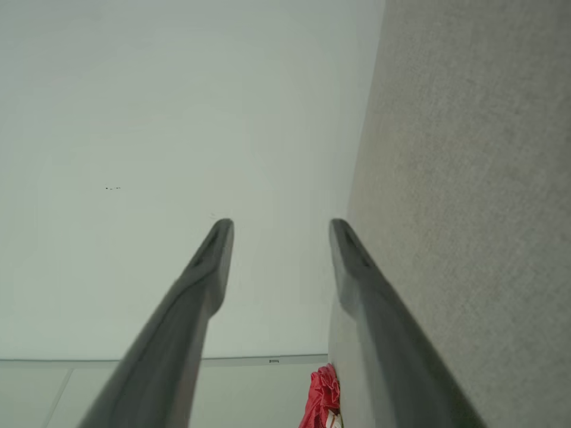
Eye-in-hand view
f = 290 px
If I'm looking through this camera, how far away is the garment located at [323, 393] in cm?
Roughly 56.1 centimetres from the viewpoint.

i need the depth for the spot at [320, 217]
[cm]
About 72.8 centimetres from the camera.

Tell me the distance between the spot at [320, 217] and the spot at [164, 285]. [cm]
roughly 51.3 centimetres

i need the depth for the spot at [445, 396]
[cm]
5.4 centimetres.

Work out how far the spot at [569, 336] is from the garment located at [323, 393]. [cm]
Somewhere around 52.9 centimetres.

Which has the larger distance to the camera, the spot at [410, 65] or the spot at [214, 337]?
I think the spot at [214, 337].

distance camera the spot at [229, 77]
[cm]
52.5 centimetres, roughly.

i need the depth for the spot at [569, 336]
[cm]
Its depth is about 12.3 centimetres.

